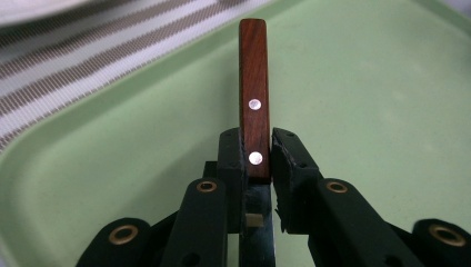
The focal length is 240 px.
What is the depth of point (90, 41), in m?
0.16
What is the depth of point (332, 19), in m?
0.22
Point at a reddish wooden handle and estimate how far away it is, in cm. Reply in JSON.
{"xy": [252, 28], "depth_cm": 12.7}
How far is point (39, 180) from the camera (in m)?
0.11
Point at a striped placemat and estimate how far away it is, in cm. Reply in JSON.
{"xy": [69, 52], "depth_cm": 15.0}
